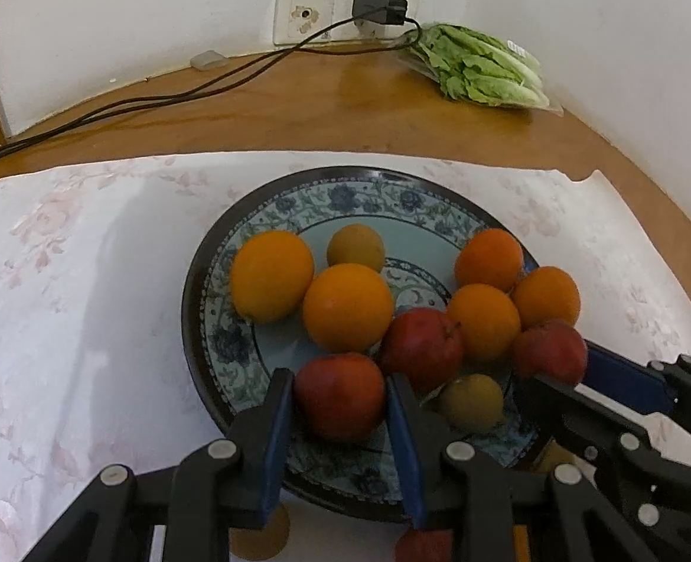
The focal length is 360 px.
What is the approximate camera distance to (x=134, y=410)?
0.115 metres

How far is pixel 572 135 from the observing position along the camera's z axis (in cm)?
41.8

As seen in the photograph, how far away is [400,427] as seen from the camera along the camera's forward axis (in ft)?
0.297

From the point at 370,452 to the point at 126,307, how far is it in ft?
0.393

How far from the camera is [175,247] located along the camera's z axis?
166 mm

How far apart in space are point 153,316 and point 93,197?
10.2 centimetres

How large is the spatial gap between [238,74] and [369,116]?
15.0 centimetres

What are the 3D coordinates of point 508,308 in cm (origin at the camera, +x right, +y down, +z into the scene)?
(6.7, 1.1, 13.8)

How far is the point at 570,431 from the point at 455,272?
0.095 metres

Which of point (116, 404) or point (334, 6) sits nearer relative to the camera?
point (116, 404)

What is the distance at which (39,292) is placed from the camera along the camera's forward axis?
133 millimetres

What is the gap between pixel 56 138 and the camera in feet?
0.747

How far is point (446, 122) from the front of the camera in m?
0.327

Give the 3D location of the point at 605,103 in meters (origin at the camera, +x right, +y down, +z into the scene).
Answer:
(0.442, -0.303, 0.441)

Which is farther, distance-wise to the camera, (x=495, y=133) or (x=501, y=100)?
(x=501, y=100)

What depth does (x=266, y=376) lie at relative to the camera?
13.0 centimetres

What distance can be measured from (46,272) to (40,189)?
0.081 m

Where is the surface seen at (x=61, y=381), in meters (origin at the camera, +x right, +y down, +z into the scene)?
(-0.118, 0.041, 0.112)

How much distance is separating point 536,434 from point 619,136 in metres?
0.595

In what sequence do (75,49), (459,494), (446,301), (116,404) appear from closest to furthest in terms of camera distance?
(459,494) < (116,404) < (446,301) < (75,49)

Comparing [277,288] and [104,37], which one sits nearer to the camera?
[277,288]

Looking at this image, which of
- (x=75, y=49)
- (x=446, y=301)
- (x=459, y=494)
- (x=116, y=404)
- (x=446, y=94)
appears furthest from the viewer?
(x=446, y=94)

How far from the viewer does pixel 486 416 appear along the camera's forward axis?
0.395 ft
